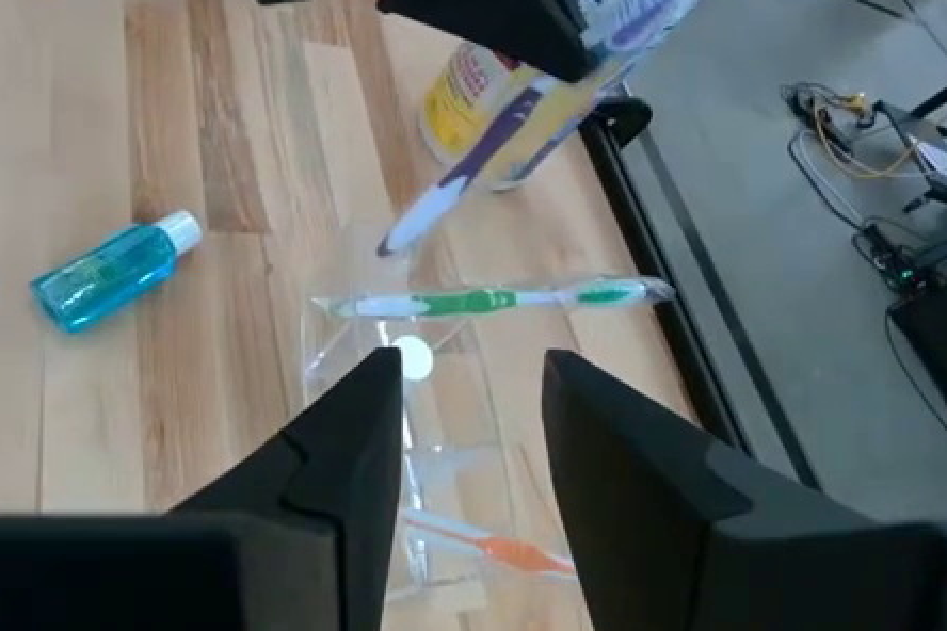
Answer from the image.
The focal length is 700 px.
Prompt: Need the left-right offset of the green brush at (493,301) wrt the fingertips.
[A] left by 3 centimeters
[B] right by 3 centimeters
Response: [B]

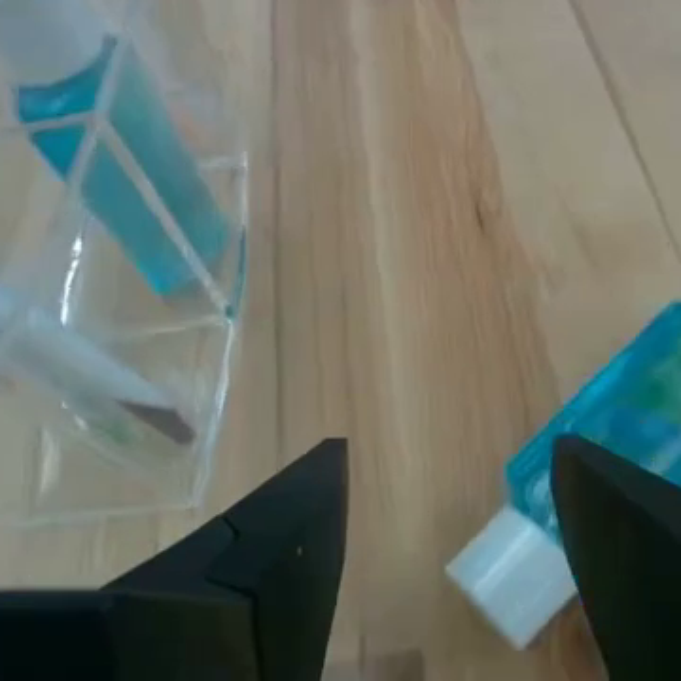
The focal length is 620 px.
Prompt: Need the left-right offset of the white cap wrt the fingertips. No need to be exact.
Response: right by 1 centimeter

